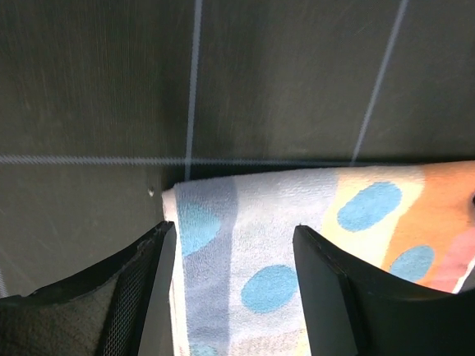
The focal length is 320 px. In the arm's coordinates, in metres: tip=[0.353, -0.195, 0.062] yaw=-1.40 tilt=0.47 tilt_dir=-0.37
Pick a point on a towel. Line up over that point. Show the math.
Towel: pixel (409, 220)
Where the gripper would land: (219, 195)
Error right in the image ≈ 0.139 m
Error up in the image ≈ -0.041 m
Image right, in the arm's axes = (cos(yaw), sin(yaw)) = (cos(-1.40), sin(-1.40)) = (0.170, -0.985)
Image up, in the arm's axes = (-sin(yaw), cos(yaw)) = (0.985, 0.170)
Move = error right × image right + error up × image up = 0.139 × (0.170, -0.985) + (-0.041) × (0.985, 0.170) = (-0.017, -0.144) m
New position = tip + move = (0.353, -0.195) + (-0.017, -0.144) = (0.336, -0.339) m
Length of the move = √((-0.017)² + (-0.144)²) = 0.145 m
Lined up to begin with (within 0.02 m)? 0.145 ≥ 0.02, so no
